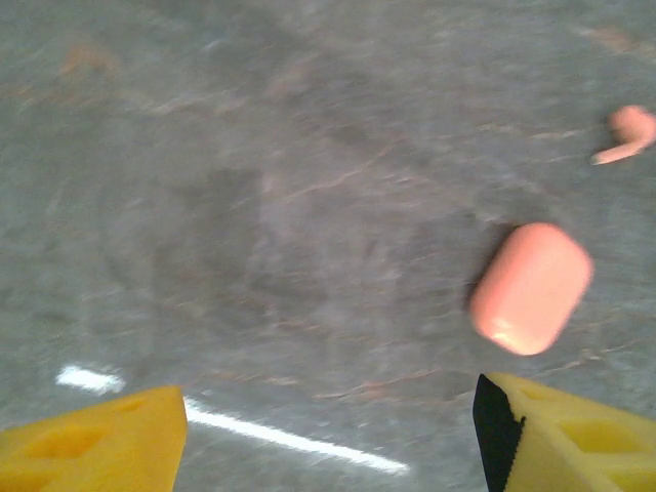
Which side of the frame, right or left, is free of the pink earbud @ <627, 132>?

left

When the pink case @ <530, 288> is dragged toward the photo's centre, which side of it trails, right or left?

right

